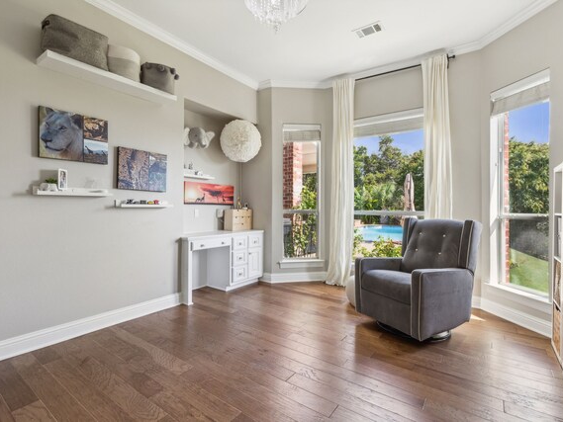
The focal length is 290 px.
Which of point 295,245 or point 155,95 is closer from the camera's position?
point 155,95

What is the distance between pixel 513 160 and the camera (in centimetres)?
312

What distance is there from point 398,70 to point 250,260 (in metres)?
3.19

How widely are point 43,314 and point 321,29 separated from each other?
365 cm

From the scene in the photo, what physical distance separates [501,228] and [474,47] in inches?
80.8

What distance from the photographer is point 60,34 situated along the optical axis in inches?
85.6

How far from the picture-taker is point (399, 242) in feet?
13.3

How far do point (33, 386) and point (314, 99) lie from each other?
433cm

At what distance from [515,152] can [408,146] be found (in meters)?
1.13

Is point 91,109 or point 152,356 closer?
point 152,356

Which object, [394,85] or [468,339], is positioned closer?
[468,339]

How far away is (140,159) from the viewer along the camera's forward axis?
2.92m

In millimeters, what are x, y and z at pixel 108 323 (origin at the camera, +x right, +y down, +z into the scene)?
(-1596, 1038, 2644)

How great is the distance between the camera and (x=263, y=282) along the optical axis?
14.2ft

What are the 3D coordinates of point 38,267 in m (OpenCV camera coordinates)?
(-1.90, 0.44, 2.23)

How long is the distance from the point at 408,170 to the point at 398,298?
204cm

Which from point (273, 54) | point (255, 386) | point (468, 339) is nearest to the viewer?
point (255, 386)

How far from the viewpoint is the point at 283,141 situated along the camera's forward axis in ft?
14.4

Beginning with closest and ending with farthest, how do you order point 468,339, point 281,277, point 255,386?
1. point 255,386
2. point 468,339
3. point 281,277

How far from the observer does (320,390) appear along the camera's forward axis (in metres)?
1.76

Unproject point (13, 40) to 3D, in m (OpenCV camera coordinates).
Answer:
(-1.99, -1.27, 2.11)

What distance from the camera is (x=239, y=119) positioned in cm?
420

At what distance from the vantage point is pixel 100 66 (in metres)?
2.44
